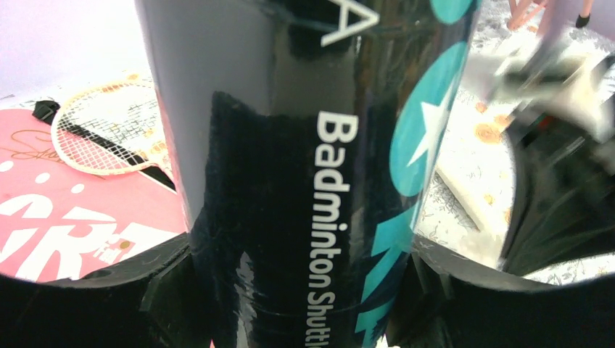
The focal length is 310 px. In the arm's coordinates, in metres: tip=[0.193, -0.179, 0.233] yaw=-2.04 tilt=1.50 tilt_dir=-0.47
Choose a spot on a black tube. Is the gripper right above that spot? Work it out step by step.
Black tube: pixel (297, 94)
Where the gripper would land: (315, 314)
Offset right in the image ≈ 0.004 m
Offset up in the image ≈ -0.033 m (measured parallel to the ground, though from here the point appears above the landing spot)
Image right, in the arm's axes = (cos(yaw), sin(yaw)) = (cos(-2.04), sin(-2.04)) = (-0.452, -0.892)
Image up, in the arm's axes = (-sin(yaw), cos(yaw)) = (0.892, -0.452)
Move = offset right * image right + offset up * image up = 0.004 * (-0.452, -0.892) + (-0.033) * (0.892, -0.452) = (-0.031, 0.011) m
Target = tip + move = (0.193, -0.179) + (-0.031, 0.011) = (0.162, -0.168) m
Distance to move = sqrt((-0.031)^2 + 0.011^2) = 0.033 m
Lined up (within 0.02 m)? 0.033 >= 0.02, so no
